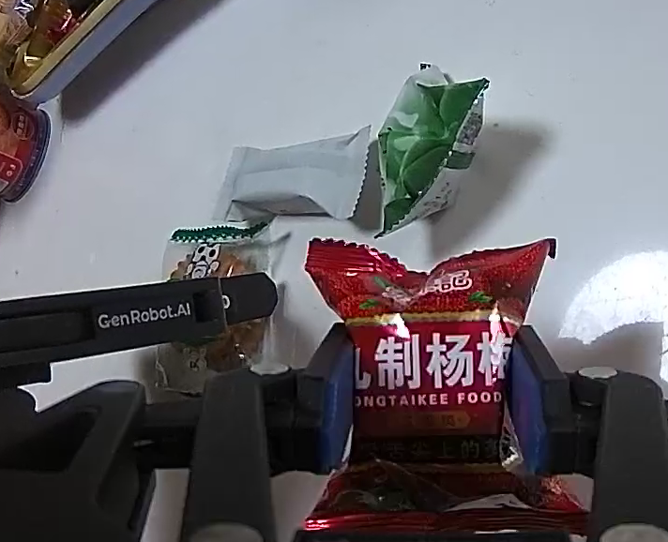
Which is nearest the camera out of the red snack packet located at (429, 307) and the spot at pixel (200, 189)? The red snack packet located at (429, 307)
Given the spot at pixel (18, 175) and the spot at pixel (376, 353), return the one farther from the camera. The spot at pixel (18, 175)
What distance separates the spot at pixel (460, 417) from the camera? 130 millimetres
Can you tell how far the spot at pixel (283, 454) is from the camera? 104 millimetres
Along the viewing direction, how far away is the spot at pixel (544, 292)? 234 millimetres
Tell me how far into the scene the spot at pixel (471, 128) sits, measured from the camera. 233 millimetres
